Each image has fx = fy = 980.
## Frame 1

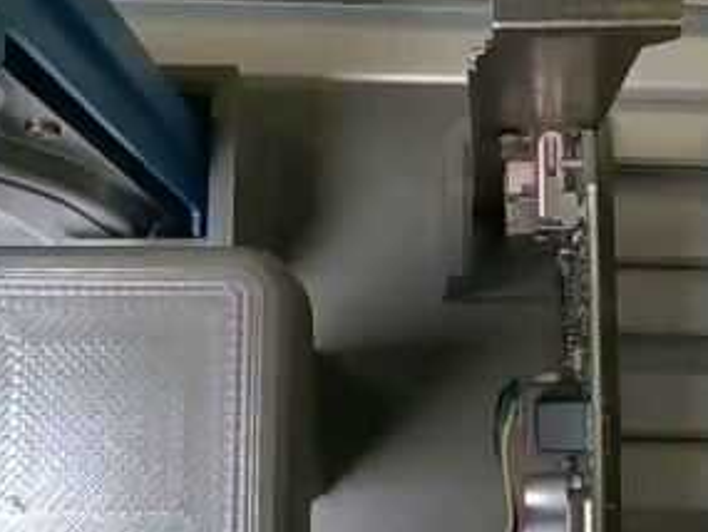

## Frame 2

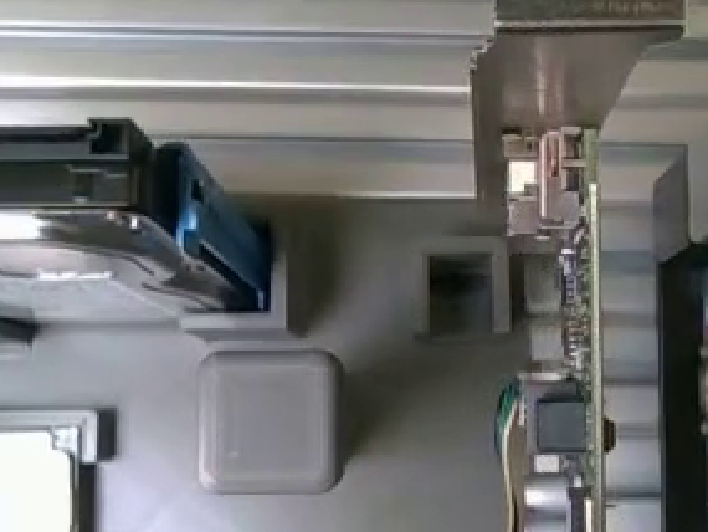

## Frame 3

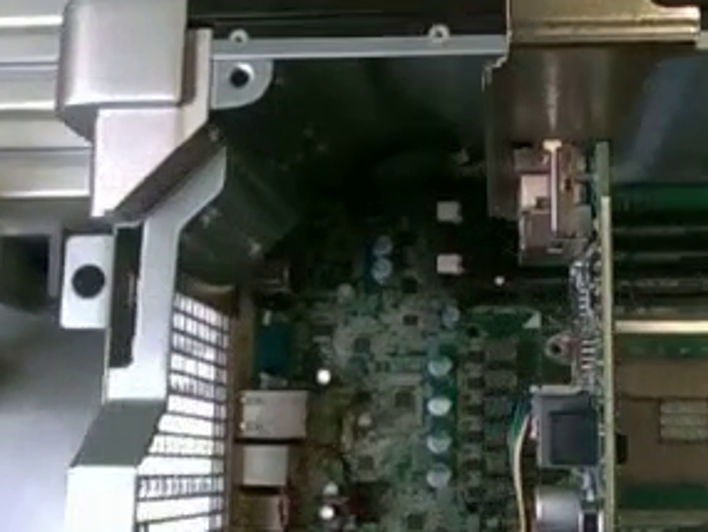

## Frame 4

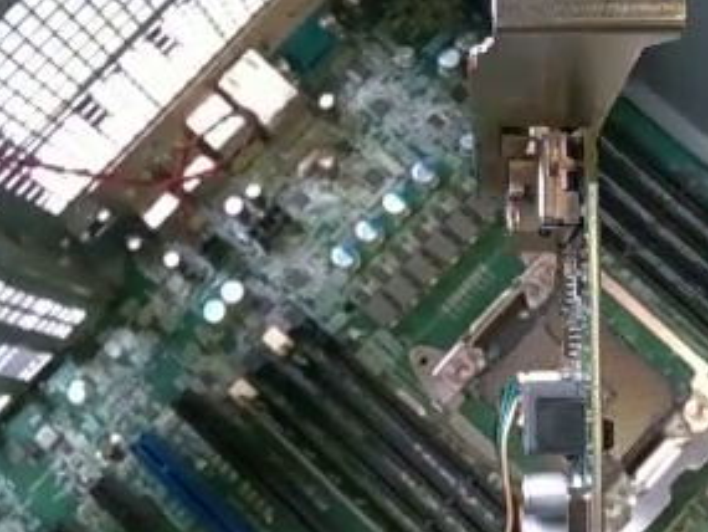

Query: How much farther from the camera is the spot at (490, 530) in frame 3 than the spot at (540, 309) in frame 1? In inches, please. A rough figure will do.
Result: 6 inches
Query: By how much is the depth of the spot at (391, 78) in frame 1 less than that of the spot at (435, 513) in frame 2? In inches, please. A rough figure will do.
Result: 4 inches
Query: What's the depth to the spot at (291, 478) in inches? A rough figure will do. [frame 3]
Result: about 14 inches
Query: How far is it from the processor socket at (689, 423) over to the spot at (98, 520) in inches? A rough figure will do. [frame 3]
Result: about 9 inches
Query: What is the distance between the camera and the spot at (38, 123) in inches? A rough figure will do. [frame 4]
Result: about 11 inches
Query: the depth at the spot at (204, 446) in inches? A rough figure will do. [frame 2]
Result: about 8 inches
